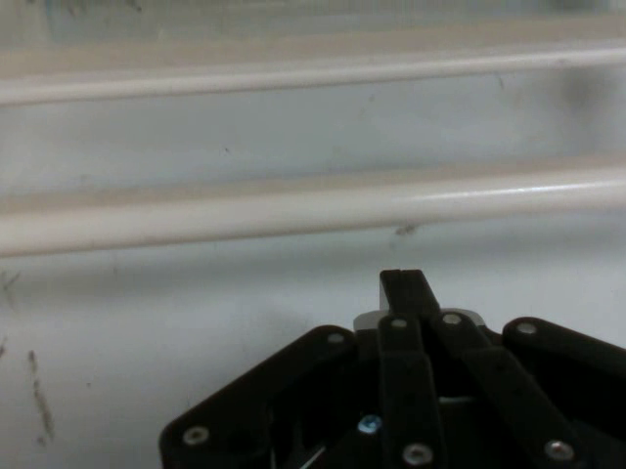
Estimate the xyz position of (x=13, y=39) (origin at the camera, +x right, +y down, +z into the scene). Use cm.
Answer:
(-17.7, -11.5, 35.2)

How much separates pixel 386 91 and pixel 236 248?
12.8cm

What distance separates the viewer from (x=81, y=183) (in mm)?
324

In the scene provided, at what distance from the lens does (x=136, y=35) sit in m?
0.358

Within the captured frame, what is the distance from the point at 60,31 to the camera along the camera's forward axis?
35.7cm

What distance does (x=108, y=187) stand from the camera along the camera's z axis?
0.324 m

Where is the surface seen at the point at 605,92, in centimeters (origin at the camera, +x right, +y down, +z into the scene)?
(17.0, -8.3, 34.8)

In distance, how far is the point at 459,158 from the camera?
0.331 meters

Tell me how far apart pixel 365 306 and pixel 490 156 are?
112 mm

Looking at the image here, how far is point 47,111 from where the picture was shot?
33.8cm

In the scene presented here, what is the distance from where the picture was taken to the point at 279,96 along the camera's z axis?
1.129 feet

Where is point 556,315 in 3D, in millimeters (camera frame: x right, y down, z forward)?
(123, 42, 304)

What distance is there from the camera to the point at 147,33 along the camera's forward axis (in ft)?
1.175

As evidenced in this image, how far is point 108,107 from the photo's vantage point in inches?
13.32
